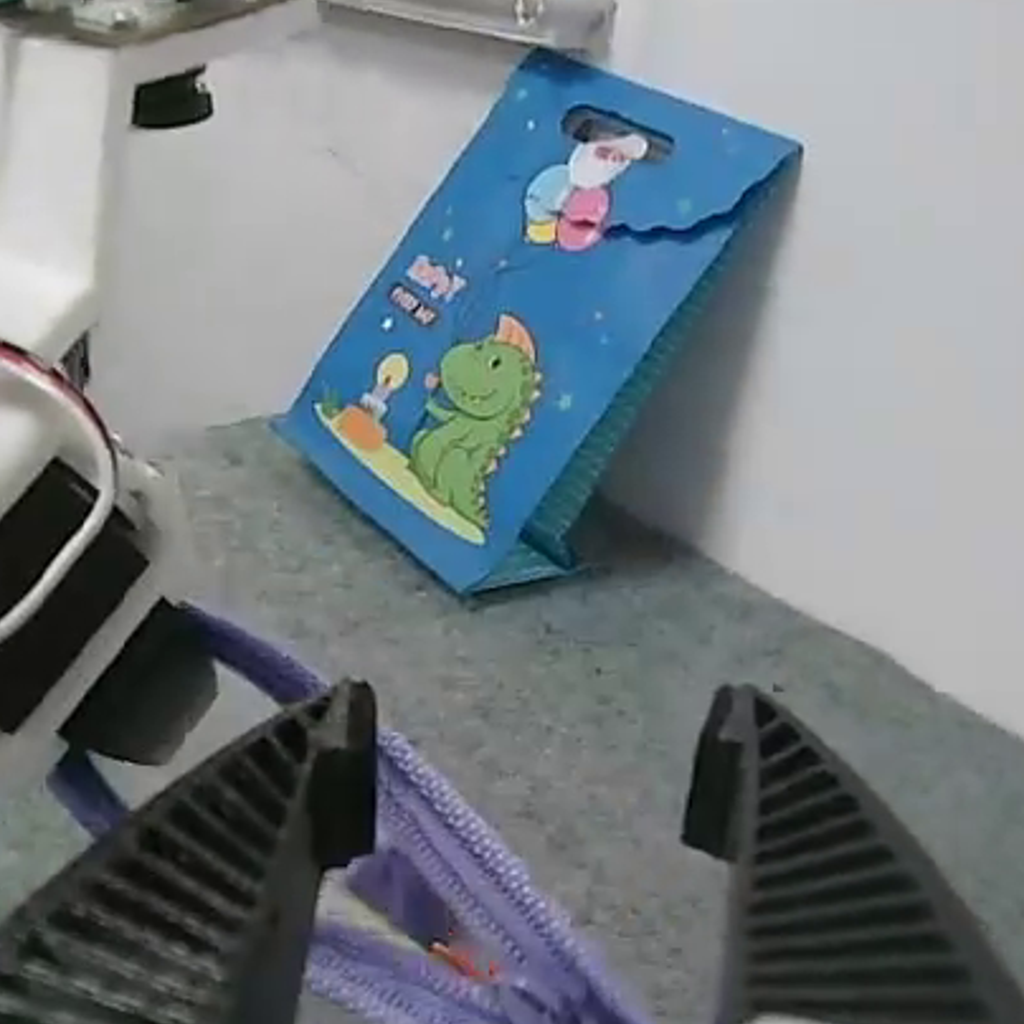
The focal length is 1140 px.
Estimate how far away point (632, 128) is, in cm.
57.0
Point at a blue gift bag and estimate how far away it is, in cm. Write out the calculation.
Position in the image: (467, 406)
Opposite edges: (401, 540), (645, 87)
Size in the image = sqrt((645 - 401)**2 + (540 - 87)**2) = 515 px
Actual size ~ 25.8 cm
Depth = focal length * actual size / size in the image = 1140 * 25.8 / 515 = 57.1 cm
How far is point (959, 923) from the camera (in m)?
0.09
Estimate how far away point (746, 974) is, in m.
0.08
